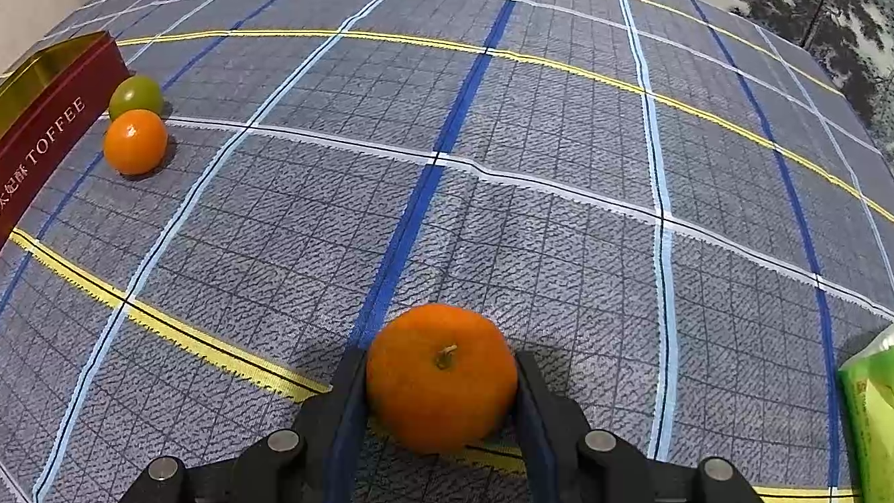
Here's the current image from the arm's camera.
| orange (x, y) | 441,377 |
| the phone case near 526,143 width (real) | not in the image |
